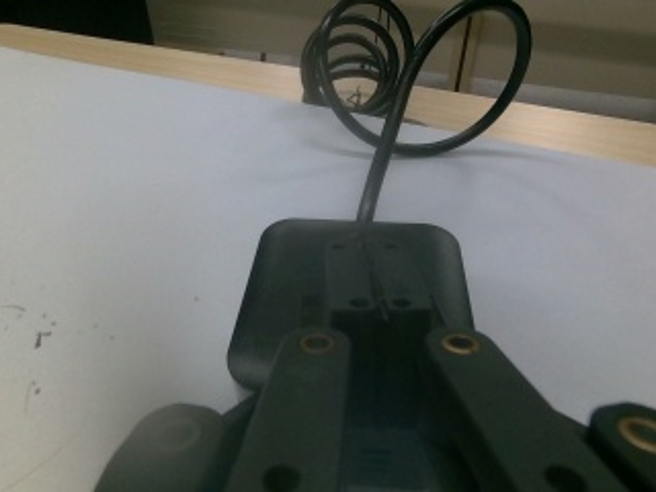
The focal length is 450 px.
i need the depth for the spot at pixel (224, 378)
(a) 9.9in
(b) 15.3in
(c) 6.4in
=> (c)
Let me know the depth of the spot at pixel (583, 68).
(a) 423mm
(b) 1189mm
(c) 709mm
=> (b)
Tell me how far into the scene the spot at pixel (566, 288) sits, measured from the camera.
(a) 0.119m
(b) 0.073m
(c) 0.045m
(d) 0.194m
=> (d)
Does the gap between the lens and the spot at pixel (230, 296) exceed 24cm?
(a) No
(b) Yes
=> (a)
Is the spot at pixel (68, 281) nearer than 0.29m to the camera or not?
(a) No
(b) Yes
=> (b)
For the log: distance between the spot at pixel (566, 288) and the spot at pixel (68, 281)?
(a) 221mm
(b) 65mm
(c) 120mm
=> (a)
